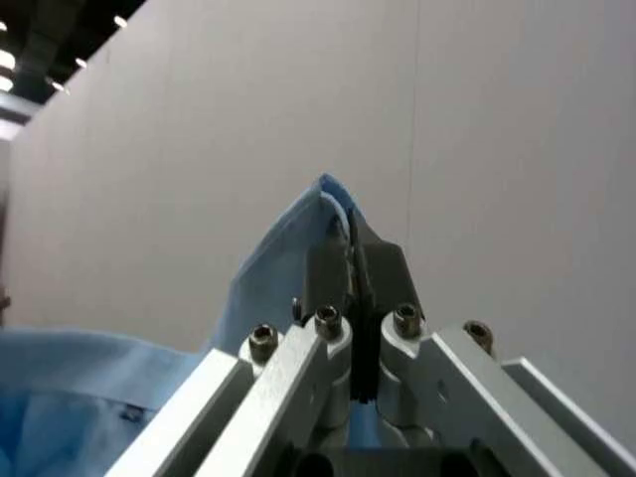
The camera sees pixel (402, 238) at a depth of 65.0 cm.
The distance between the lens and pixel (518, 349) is 51.0 cm.
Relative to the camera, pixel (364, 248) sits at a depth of 11.9 cm.
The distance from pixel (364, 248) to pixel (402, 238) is 55.4 cm.
